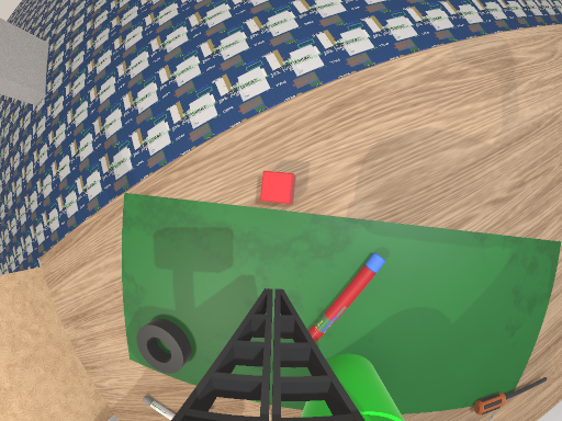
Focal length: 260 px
Query: How far apart are the surface at (355, 74) and the marker at (347, 296) in real space, point to point? Roughly is fine.
Result: Close to 198 mm.
Query: the depth at the cube at (278, 186)? Roughly is fine.
Result: The cube at (278, 186) sits about 198 mm away.
Query: What's the z-distance of the screwdriver at (499, 399) from the camera? Roughly is fine.
Result: The screwdriver at (499, 399) sits about 168 mm away.
Query: The cup at (359, 390) vs the marker at (347, 296), which is nearer the lens?
Result: I'd say the cup.
Query: Which object has the greater depth, the surface at (94, 135) or the surface at (355, 74)?
Result: The farther one is the surface at (94, 135).
Query: How much more distant than the surface at (456, 123) is the surface at (49, 48)? Roughly is fine.
Result: 923 mm behind.
